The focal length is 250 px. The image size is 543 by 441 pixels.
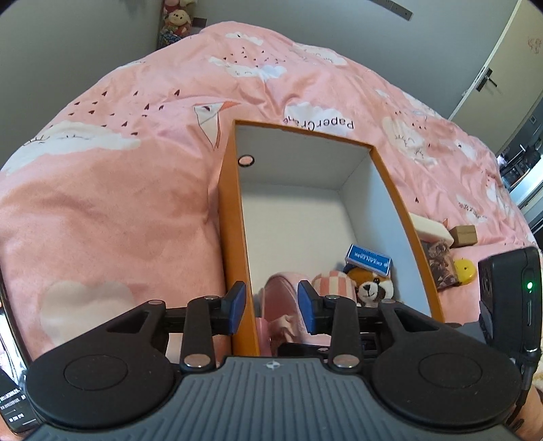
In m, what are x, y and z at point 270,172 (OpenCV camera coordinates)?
(0.000, -0.080, 0.373)

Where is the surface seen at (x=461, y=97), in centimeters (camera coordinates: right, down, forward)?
(164.5, -110.7, 150.1)

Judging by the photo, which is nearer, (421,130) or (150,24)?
(421,130)

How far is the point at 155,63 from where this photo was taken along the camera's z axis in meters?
0.500

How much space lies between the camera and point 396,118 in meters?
0.658

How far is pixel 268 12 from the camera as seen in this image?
1.404 m

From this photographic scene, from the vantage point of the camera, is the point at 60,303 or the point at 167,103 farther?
the point at 167,103

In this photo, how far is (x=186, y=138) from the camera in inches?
13.08

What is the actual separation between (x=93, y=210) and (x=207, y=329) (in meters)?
0.175

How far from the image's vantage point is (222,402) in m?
0.046

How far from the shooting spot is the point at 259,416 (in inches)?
1.66

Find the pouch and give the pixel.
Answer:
[281, 299]

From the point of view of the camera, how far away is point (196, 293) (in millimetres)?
229

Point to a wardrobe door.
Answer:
(489, 68)

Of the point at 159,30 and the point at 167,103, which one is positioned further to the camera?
the point at 159,30

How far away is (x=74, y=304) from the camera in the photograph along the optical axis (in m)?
0.131

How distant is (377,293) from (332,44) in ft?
6.438

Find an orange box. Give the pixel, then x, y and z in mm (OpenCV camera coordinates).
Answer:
(386, 178), at (163, -67, 327)

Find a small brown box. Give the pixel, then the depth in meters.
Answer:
[465, 235], 0.441 meters

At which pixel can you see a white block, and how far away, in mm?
[433,231], 444 mm

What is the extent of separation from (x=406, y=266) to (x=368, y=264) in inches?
2.04

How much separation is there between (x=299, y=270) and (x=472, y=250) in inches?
15.82
